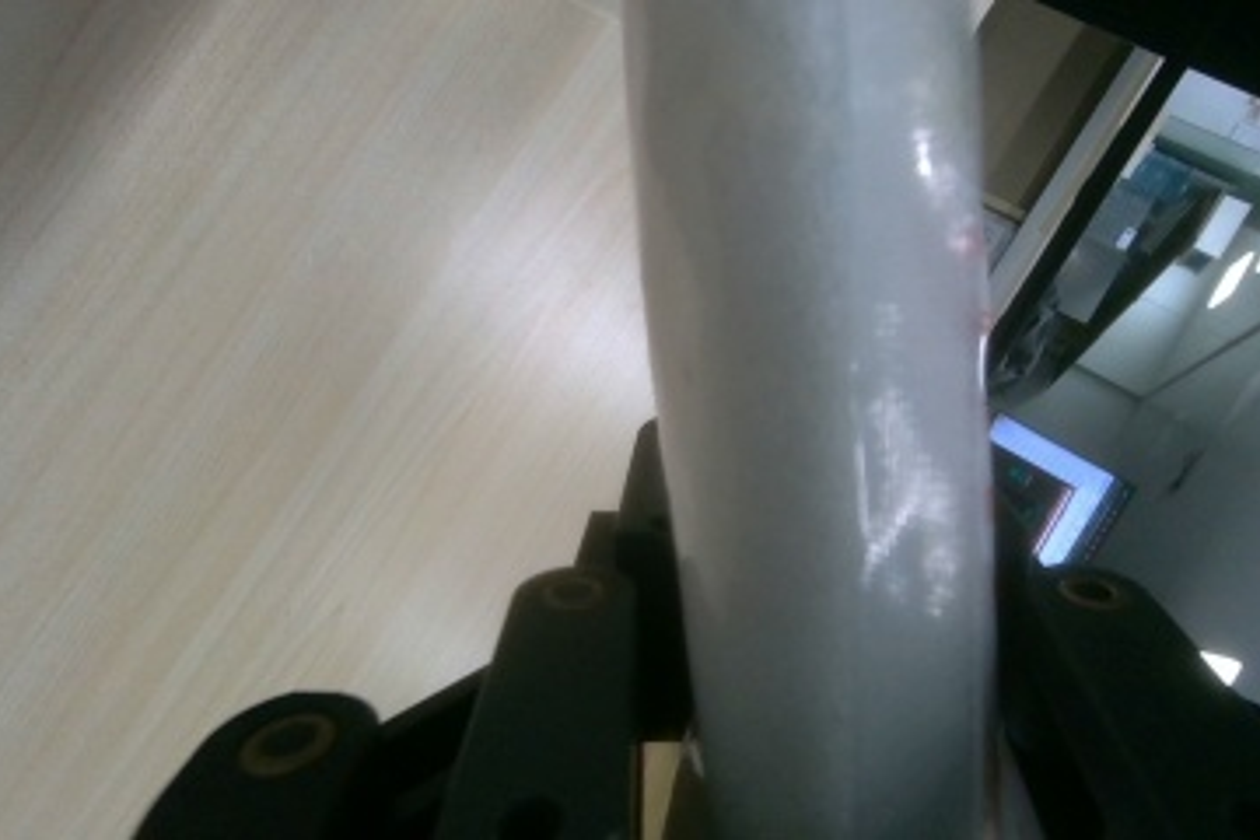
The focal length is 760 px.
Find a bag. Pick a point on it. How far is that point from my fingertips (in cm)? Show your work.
Where the fingertips would meet: pixel (776, 464), depth ≈ 11.2 cm
Bag: pixel (817, 404), depth ≈ 6.2 cm
Forward = object depth - fingertip depth = 6.2 - 11.2 = -5.0 cm
Right of the fingertips ≈ -0.1 cm
Down from the fingertips ≈ -0.8 cm
Straight-line distance = sqrt(forward^2 + right^2 + down^2) = sqrt((-5.0)^2 + (-0.1)^2 + (-0.8)^2) = 5.1 cm
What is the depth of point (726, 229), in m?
0.062
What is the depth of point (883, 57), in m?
0.060
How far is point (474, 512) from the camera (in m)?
0.381
